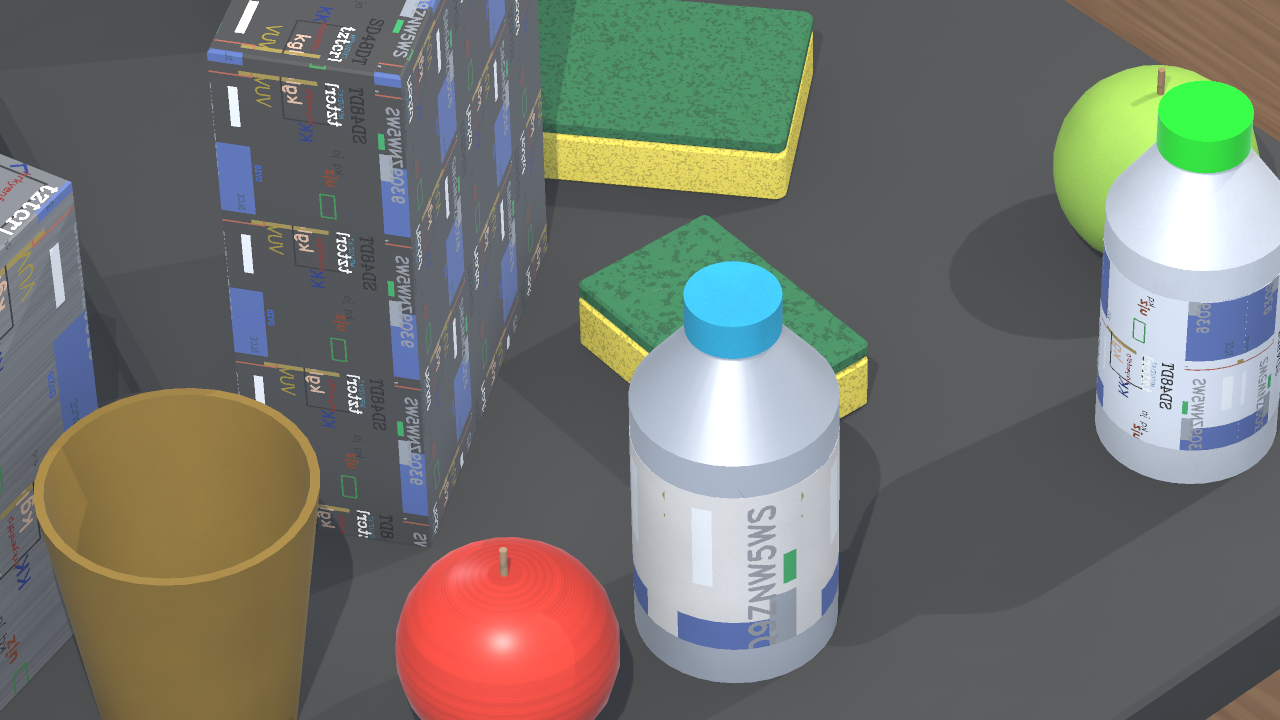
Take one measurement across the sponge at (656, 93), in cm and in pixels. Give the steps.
Actual span ~ 9.2 cm
Edges: (541, 83), (805, 106)
Apparent span = sqrt((805 - 541)**2 + (106 - 83)**2) = 265 px
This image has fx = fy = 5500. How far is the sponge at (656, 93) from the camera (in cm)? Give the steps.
Distance from the camera = focal length * actual span / apparent span = 5500 * 9.2 / 265 = 190.9 cm
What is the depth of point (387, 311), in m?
1.713
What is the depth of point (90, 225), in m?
1.902
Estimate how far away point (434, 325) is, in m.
1.739
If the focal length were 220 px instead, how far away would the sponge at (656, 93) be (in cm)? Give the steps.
Distance from the camera = focal length * actual span / apparent span = 220 * 9.2 / 265 = 7.6 cm
